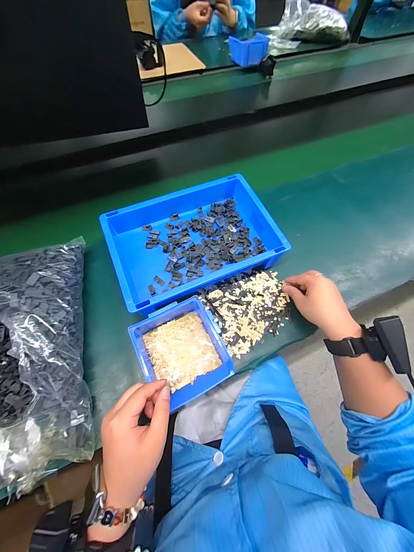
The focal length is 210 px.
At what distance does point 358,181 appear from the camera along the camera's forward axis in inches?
22.84

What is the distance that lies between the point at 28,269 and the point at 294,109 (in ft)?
3.25

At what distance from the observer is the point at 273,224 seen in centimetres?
40.8

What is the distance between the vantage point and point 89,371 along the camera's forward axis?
1.167 feet

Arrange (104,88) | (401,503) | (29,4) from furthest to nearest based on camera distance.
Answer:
(104,88)
(29,4)
(401,503)

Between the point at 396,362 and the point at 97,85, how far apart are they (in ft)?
2.72

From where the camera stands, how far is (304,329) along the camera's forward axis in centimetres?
38.3

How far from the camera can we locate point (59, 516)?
212mm

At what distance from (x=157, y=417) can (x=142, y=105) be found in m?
0.71

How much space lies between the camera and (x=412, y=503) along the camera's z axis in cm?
20.6

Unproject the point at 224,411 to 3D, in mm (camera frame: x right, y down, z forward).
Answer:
(39, 300, 464)

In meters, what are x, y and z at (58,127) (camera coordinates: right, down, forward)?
(-0.393, -0.391, 0.554)

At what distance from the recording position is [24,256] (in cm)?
35.8

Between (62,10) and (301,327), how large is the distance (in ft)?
2.58

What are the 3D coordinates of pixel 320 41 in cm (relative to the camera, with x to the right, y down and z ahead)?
(52.4, -108.2, 96.9)

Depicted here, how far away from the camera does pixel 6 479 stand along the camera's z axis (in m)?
0.27

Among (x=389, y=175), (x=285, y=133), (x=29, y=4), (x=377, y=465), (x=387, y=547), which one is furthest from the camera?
(x=285, y=133)

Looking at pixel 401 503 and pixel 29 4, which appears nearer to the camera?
pixel 401 503

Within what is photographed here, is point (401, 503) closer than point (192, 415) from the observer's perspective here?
Yes

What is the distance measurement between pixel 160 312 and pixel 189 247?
0.16 metres

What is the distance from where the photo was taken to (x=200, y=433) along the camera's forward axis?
17.90 inches

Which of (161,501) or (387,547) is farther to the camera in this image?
(161,501)

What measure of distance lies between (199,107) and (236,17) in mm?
587
